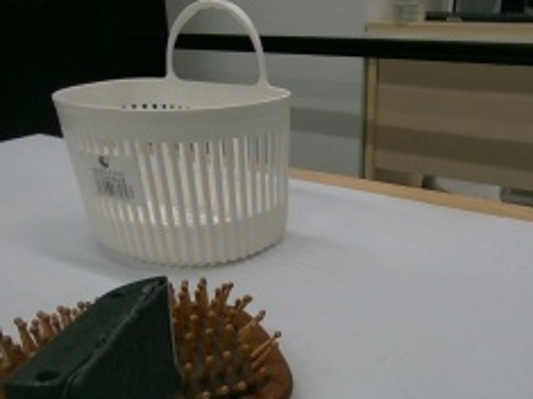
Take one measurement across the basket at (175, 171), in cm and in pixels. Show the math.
Physical size ≈ 14.3 cm
Edge pixels: (74, 174), (289, 109)
Size in the image = sqrt((289 - 74)^2 + (174 - 109)^2) = 225 px
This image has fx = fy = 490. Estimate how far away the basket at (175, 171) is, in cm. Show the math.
Distance = focal length * physical size / size in the image = 490 * 14.3 / 225 = 31.1 cm
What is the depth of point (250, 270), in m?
0.318
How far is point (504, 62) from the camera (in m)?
1.002
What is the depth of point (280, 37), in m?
1.188
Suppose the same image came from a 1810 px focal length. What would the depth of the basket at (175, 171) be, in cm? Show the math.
Distance = focal length * physical size / size in the image = 1810 * 14.3 / 225 = 115.0 cm
